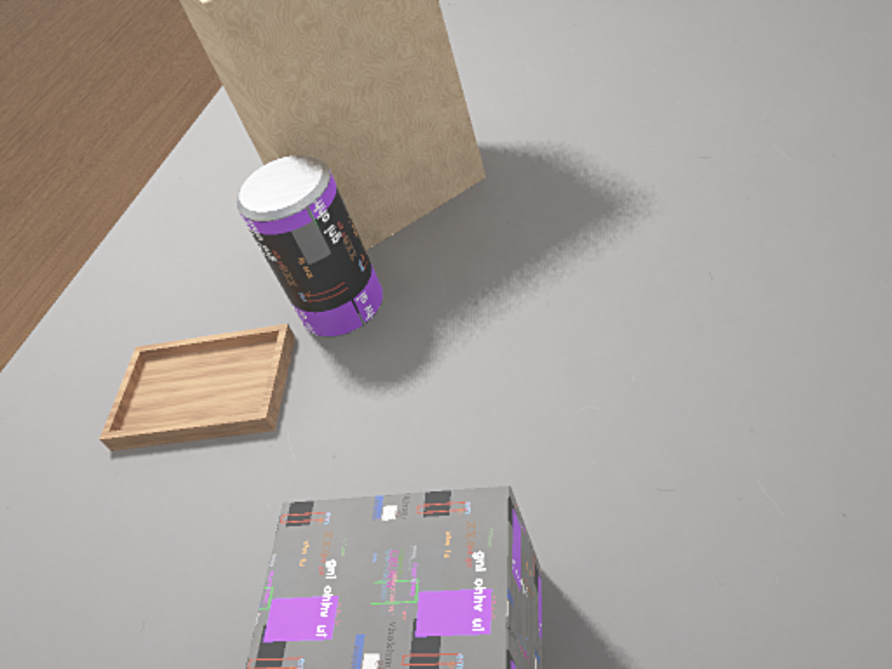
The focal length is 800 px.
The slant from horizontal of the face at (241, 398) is 0 degrees.
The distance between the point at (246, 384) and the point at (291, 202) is 146 millimetres.
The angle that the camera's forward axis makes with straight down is 45 degrees.
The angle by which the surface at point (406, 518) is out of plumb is 90 degrees.
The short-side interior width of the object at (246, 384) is 75 millimetres.
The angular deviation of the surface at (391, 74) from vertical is 0 degrees.
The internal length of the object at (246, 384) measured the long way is 117 millimetres.
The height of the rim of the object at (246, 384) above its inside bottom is 9 millimetres.
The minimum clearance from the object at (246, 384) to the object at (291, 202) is 9 millimetres.
